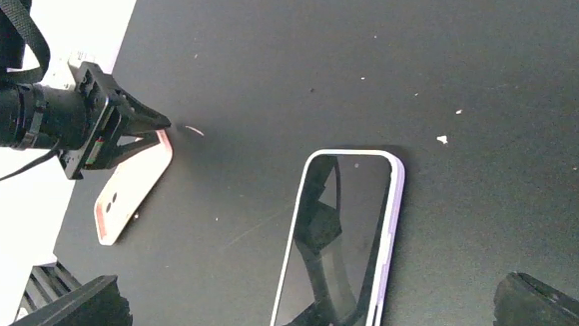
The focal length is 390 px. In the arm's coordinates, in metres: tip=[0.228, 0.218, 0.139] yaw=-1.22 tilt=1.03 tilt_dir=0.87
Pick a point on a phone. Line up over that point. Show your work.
Phone: at (331, 285)
Where the gripper would land: (485, 305)
Gap right in the picture ≈ -0.086 m
Gap up in the picture ≈ 0.013 m
Picture right, in the arm's axes = (cos(yaw), sin(yaw)) = (cos(-1.22), sin(-1.22)) = (0.344, -0.939)
Picture up, in the arm's axes = (-sin(yaw), cos(yaw)) = (0.939, 0.344)
Move = gap right × picture right + gap up × picture up = -0.086 × (0.344, -0.939) + 0.013 × (0.939, 0.344) = (-0.017, 0.085) m
Target = tip + move = (0.228, 0.218) + (-0.017, 0.085) = (0.211, 0.303) m
Distance to move = √((-0.017)² + 0.085²) = 0.087 m
Lined up to begin with (within 0.02 m)? 0.087 ≥ 0.02, so no
